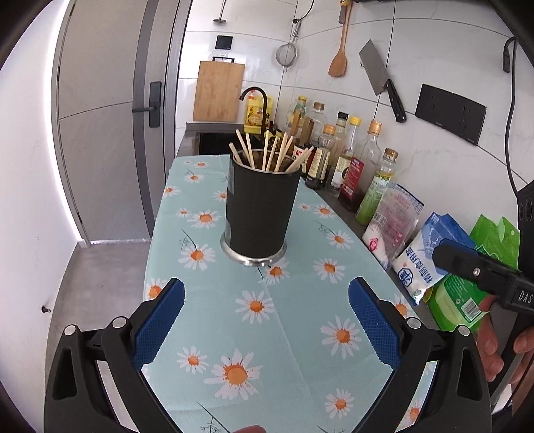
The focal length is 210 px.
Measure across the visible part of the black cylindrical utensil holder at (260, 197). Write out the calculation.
Physical size: about 9.7 cm
Opposite edges: (226, 207), (289, 217)
Size in the image = sqrt((289 - 226)^2 + (217 - 207)^2) = 64 px
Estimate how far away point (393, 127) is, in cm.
41.3
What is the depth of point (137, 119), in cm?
91.0
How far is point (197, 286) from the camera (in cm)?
28.3
